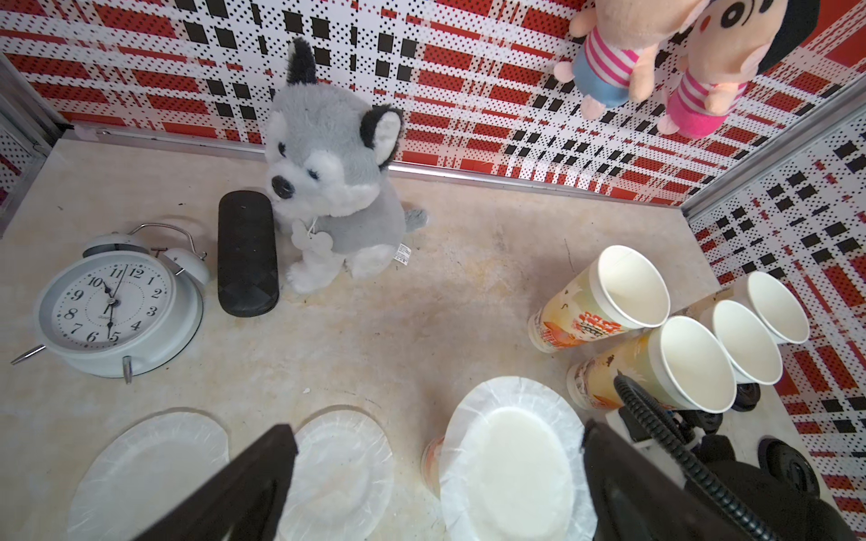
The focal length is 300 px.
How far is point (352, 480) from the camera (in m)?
0.32
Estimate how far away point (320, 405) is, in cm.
34.5
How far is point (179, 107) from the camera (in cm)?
43.5
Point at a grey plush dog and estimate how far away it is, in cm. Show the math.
Pixel: (328, 178)
Edges: (267, 173), (399, 145)
Apparent size = √((399 − 267)² + (173 − 145)²) = 135 px
Real size ≈ 11.9 cm
Depth = focal length × real size / apparent size = 300 × 11.9 / 135 = 26.4 cm
